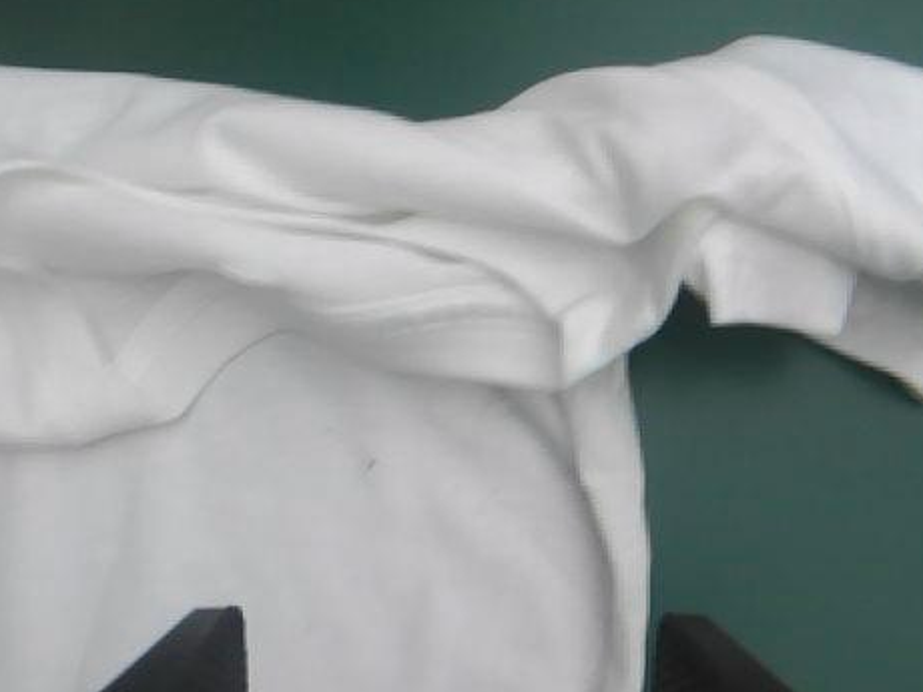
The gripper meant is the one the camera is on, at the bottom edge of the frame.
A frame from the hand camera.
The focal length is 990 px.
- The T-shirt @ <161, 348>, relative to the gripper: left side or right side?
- Left
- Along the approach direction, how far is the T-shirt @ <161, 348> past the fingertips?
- 181 mm
